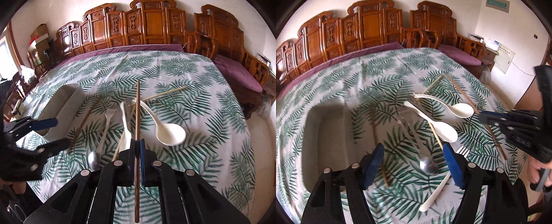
Q1. closest to cam between the metal spoon at (428, 164) and the spot at (496, 137)?
A1. the metal spoon at (428, 164)

Q2. What distance is the white fork at (442, 182) from the camera at? A rough figure will do.
A2. roughly 167 mm

Q3. What is the distance between the spot at (436, 126) and the white fork at (442, 182), measured point to point? A rough figure will do.
A3. roughly 123 mm

Q4. Quick one: depth of the spot at (487, 154)? A rough figure will do.
A4. roughly 206 mm

